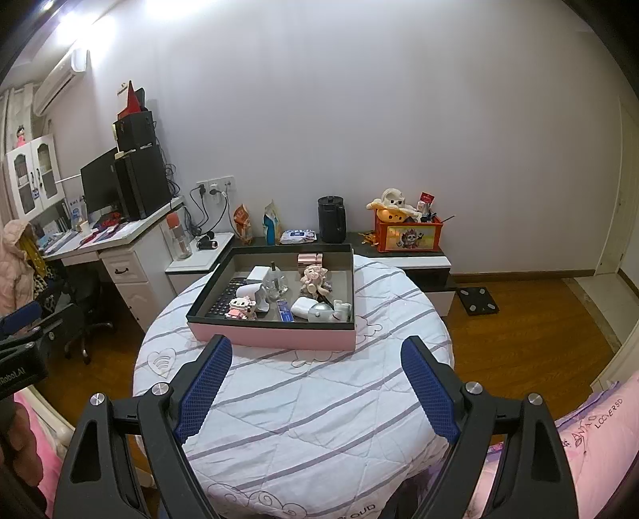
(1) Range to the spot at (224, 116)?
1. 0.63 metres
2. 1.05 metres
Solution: 2.
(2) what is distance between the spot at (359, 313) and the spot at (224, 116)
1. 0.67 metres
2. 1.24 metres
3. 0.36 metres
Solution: 2.
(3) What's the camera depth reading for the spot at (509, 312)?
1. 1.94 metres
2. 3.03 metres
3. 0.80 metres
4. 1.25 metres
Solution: 4.
